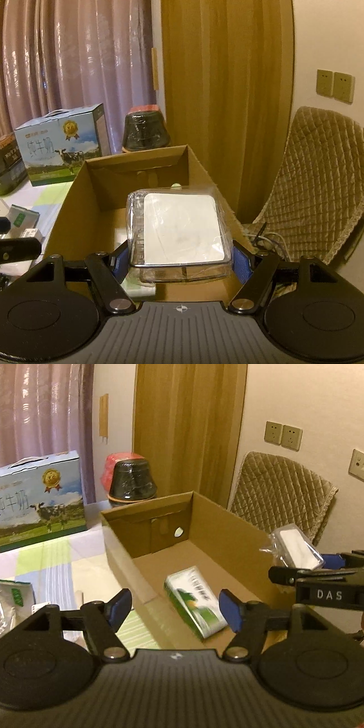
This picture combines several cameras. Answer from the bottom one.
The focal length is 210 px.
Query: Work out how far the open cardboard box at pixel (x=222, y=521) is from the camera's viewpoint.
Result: 0.405 m
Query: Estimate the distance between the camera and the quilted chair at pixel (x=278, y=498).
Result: 0.718 m
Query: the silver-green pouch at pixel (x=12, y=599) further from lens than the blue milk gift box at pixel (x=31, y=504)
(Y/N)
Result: N
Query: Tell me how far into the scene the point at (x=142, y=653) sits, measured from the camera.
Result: 0.061 m
